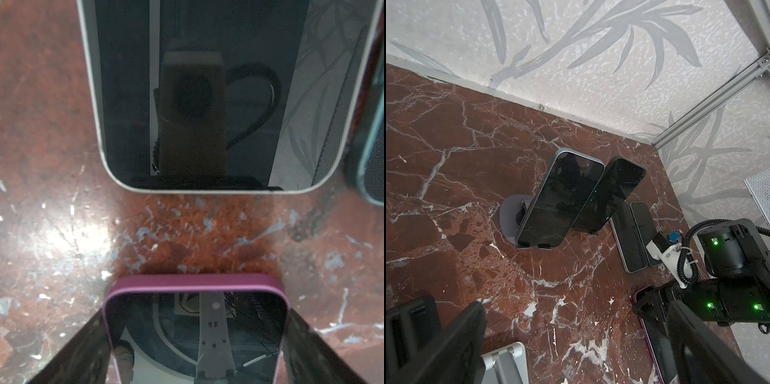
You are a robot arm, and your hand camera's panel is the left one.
on the wrist cam picture how far up or down is the white-rimmed phone at (x=226, y=50) from where the fingers aim
(Unit: cm) No need to be exact. Tell me briefly.
=> You need 9 cm up.
What depth would a depth sensor at the camera report for the white-rimmed phone at (x=226, y=50)? (Unit: cm) No need to be exact. Tell me briefly.
=> It's roughly 5 cm from the lens.
